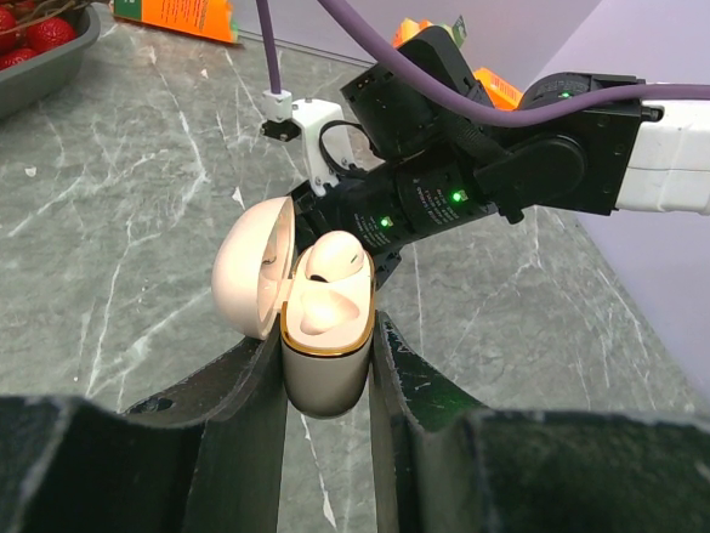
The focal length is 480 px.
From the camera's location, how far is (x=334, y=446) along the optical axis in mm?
378

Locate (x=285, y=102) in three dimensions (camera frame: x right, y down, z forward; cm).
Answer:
(-4.8, -11.5, 33.1)

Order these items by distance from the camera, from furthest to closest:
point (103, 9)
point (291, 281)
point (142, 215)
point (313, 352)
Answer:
point (103, 9) > point (142, 215) > point (291, 281) > point (313, 352)

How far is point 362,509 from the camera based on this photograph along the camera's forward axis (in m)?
0.359

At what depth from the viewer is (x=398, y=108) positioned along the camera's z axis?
10.96 inches

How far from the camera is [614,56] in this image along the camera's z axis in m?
0.797

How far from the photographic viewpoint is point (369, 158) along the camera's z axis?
62.9 cm

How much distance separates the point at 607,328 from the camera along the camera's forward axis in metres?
0.661

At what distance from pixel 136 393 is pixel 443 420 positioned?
1.050ft

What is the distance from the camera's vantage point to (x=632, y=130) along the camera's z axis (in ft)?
0.767

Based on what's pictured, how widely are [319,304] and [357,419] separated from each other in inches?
12.10

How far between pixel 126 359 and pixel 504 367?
37.5 cm

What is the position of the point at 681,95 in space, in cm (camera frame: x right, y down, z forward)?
(17.0, -8.9, 24.4)

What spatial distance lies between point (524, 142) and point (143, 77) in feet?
1.451

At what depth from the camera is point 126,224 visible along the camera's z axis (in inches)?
15.96

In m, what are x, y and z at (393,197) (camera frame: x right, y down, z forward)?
(0.026, -0.047, 0.321)

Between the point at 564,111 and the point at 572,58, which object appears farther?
the point at 572,58

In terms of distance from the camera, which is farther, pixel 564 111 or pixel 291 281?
pixel 564 111

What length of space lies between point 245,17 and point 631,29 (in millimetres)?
622

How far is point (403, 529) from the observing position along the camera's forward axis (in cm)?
6.4

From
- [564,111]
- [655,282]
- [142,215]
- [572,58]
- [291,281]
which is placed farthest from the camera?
[572,58]

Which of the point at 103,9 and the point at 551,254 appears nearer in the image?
the point at 103,9

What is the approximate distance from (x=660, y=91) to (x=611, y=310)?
1.707 ft
